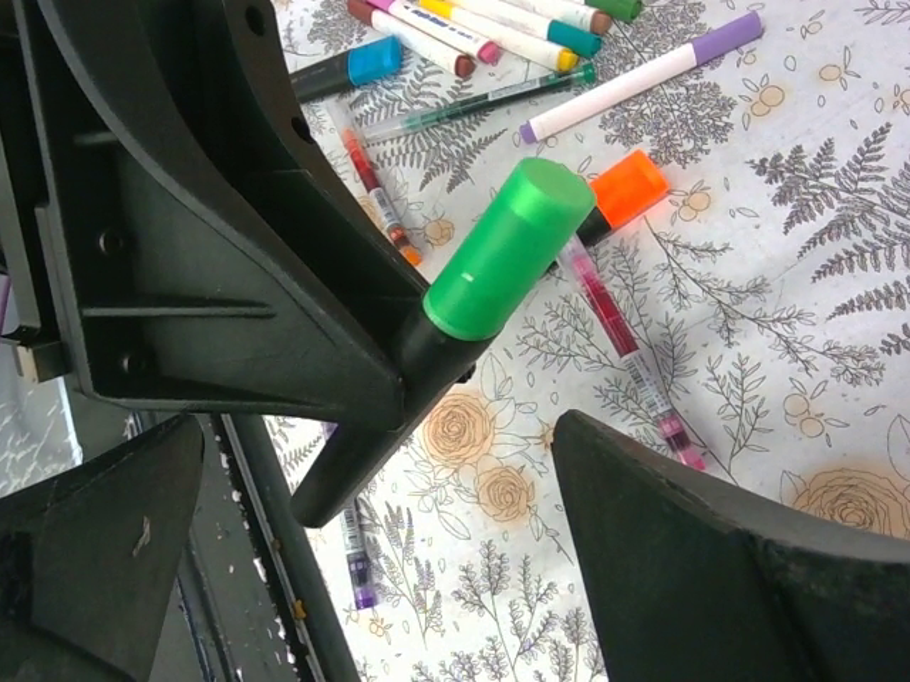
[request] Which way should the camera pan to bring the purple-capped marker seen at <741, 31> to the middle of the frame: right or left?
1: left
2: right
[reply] 2
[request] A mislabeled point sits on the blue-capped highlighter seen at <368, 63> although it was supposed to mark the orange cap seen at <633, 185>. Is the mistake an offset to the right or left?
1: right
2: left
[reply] 2
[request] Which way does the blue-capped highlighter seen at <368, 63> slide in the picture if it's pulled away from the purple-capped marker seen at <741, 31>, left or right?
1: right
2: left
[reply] 2
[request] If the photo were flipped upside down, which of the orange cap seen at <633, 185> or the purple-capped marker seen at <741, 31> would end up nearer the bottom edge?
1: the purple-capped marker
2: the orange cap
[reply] 1
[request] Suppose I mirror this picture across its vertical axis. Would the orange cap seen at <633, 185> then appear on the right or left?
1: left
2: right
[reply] 1
